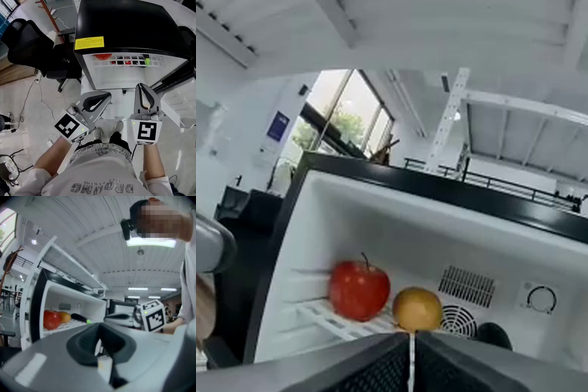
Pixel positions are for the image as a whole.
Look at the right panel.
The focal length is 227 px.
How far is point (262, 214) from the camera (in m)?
0.905
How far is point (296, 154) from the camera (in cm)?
392.2
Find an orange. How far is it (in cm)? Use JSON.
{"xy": [416, 309], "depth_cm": 26.9}
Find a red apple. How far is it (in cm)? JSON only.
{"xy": [358, 288], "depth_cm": 25.8}
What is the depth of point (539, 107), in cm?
77.9
